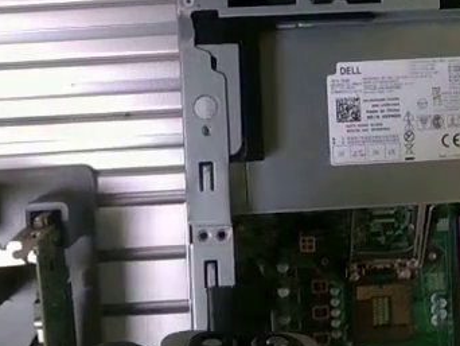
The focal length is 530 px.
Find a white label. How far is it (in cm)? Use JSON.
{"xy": [409, 109], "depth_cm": 22.0}
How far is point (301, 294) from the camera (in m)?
0.36
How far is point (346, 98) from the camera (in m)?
0.22
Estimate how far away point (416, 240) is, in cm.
35.1
